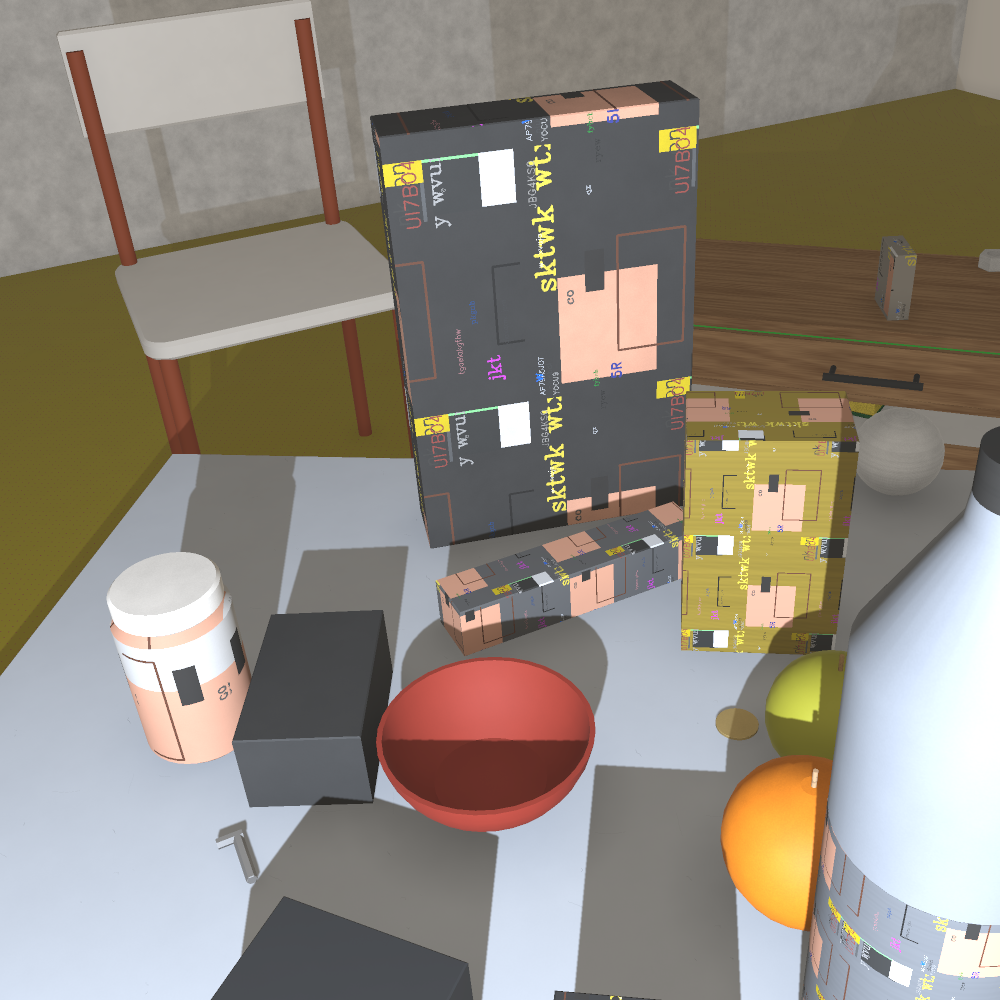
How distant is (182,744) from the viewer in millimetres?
650

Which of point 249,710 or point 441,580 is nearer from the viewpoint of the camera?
point 249,710

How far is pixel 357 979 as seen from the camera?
47.5cm

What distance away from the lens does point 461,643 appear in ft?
2.392

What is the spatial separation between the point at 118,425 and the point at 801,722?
7.038 ft

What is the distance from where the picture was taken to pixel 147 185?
3.362 m

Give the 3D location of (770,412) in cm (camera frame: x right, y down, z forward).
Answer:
(16.0, -5.2, 65.8)

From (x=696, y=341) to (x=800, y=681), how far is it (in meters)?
1.040

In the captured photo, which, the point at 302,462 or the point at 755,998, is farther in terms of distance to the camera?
the point at 302,462

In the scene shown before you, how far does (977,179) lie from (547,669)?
3.350 metres

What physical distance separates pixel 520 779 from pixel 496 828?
0.059 meters

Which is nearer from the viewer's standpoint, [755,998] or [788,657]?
[755,998]

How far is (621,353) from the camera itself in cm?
78.3

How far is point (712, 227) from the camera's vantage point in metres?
3.261

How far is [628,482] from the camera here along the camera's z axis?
0.842m

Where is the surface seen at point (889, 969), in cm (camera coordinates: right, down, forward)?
(13.9, 16.7, 39.5)

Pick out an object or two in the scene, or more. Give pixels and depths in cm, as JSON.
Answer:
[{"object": "box", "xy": [765, 519], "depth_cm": 65.9}]

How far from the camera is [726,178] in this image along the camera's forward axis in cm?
363.9
